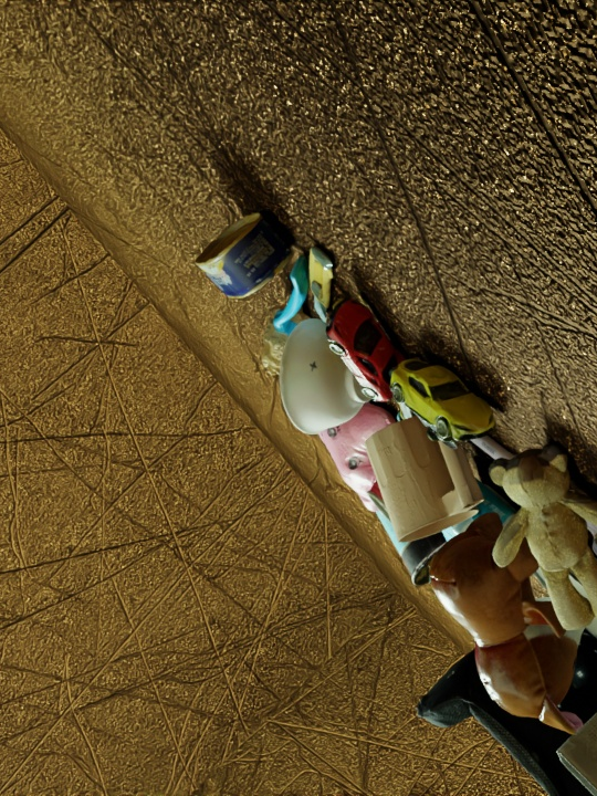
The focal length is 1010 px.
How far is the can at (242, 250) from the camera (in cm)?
98.1
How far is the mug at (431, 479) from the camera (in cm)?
97.0
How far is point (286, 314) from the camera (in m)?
1.04
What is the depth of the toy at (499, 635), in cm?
91.5
